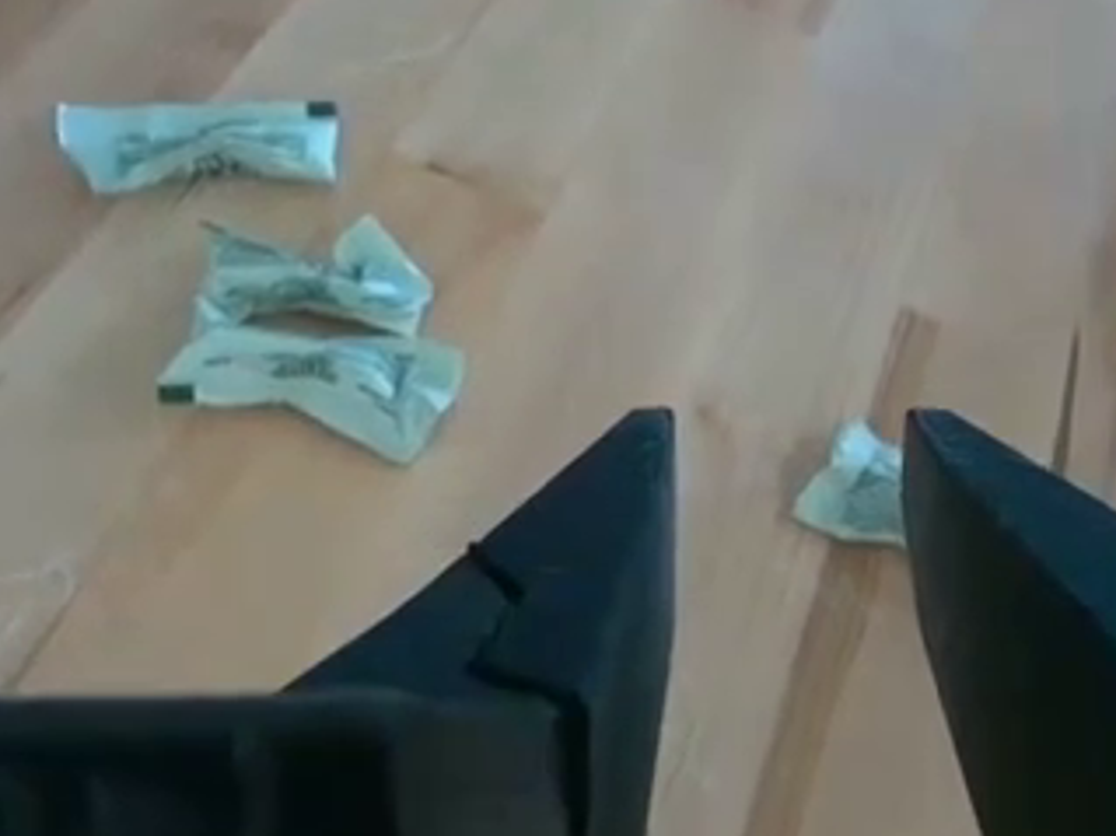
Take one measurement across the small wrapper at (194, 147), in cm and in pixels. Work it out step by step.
True span ≈ 5.8 cm
Endpoints: (65, 150), (337, 144)
Span in pixels = √((337 - 65)² + (150 - 144)²) = 272 px
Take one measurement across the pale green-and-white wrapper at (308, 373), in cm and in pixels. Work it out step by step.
True span ≈ 5.2 cm
Endpoints: (189, 341), (446, 410)
Span in pixels = √((446 - 189)² + (410 - 341)²) = 266 px
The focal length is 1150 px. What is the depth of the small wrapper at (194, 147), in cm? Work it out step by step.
Distance from the camera = focal length · true span / span in pixels = 1150 · 5.8 / 272 = 24.5 cm
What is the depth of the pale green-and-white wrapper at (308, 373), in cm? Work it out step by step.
Distance from the camera = focal length · true span / span in pixels = 1150 · 5.2 / 266 = 22.5 cm
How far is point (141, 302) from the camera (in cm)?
24.6
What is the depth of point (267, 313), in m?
0.245
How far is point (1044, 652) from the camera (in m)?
0.077
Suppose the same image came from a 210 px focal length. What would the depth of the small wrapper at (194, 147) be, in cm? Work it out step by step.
Distance from the camera = focal length · true span / span in pixels = 210 · 5.8 / 272 = 4.5 cm
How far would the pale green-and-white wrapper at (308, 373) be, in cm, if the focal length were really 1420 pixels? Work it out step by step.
Distance from the camera = focal length · true span / span in pixels = 1420 · 5.2 / 266 = 27.8 cm
